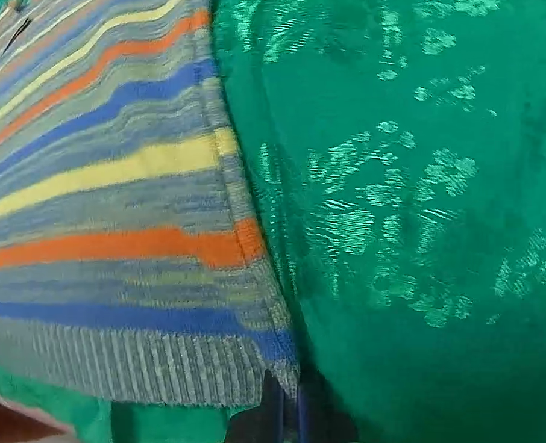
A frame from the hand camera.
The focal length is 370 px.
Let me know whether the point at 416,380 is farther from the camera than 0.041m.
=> Yep
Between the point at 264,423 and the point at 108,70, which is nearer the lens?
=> The point at 264,423
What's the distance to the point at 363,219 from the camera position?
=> Approx. 0.087m
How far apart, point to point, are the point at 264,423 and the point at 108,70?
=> Approx. 0.139m
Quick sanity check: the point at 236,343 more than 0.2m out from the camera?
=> Nope
